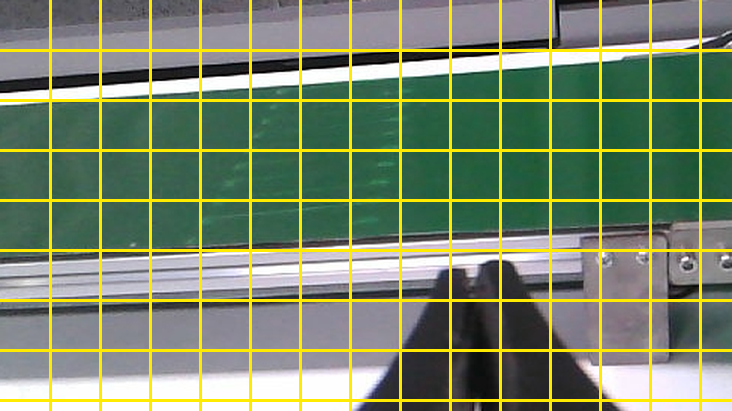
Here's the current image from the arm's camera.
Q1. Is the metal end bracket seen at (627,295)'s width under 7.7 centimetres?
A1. Yep.

